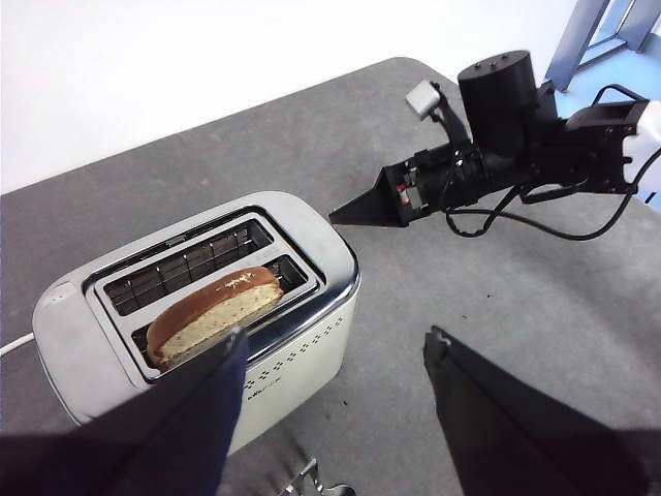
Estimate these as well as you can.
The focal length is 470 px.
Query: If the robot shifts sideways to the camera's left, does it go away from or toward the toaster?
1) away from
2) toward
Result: 2) toward
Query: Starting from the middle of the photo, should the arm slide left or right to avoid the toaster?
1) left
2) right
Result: 2) right
